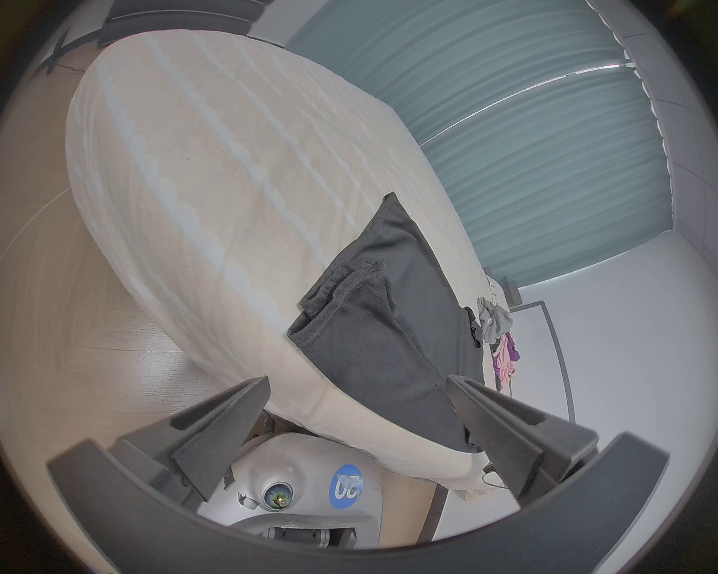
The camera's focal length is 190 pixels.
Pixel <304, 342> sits 146 mm from the camera.
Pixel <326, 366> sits 157 mm from the camera.
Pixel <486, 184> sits 1315 mm from the camera.
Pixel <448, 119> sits 1126 mm from the camera.
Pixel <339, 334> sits 173 mm from the camera.
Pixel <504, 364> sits 772 mm from the camera.
